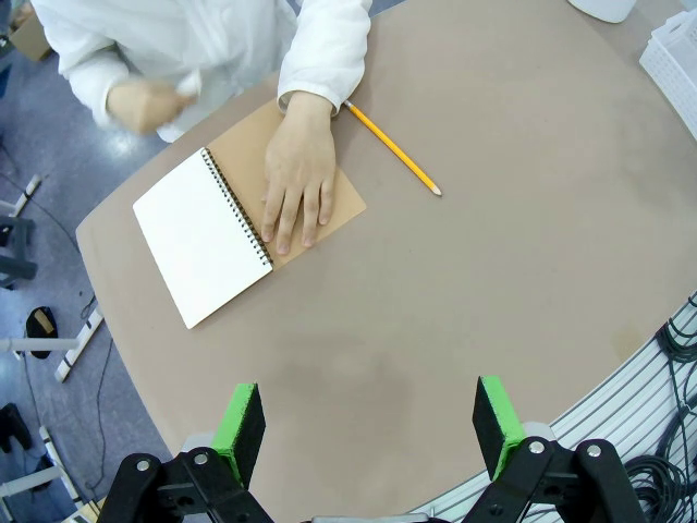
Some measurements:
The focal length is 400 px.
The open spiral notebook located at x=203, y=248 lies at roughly 493 mm from the camera.
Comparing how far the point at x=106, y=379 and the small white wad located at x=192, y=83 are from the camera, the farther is the point at x=106, y=379.
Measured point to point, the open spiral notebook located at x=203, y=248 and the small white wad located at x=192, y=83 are 261 mm apart.
